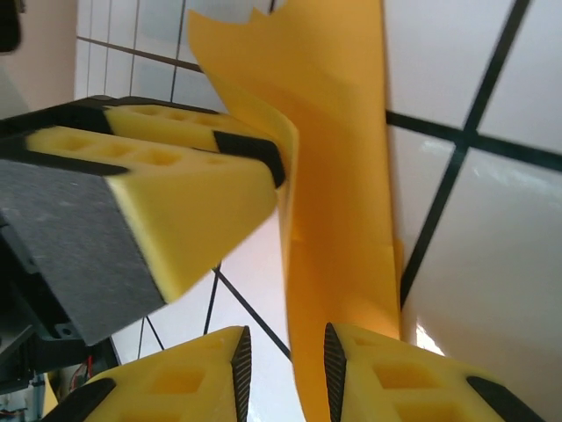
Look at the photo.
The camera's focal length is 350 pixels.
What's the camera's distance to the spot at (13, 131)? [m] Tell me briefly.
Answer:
Close to 0.106 metres.
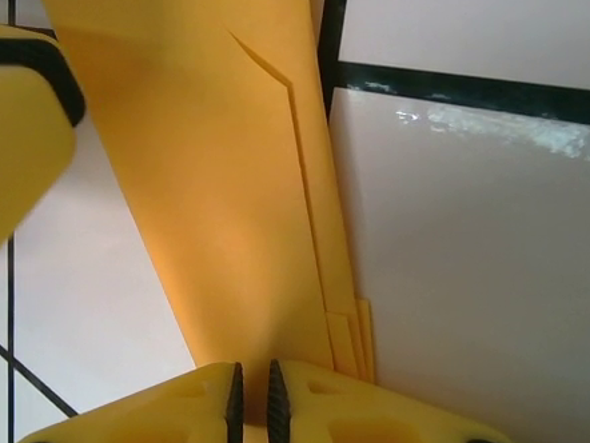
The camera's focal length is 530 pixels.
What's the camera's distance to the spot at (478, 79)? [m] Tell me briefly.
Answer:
Close to 0.070 metres.
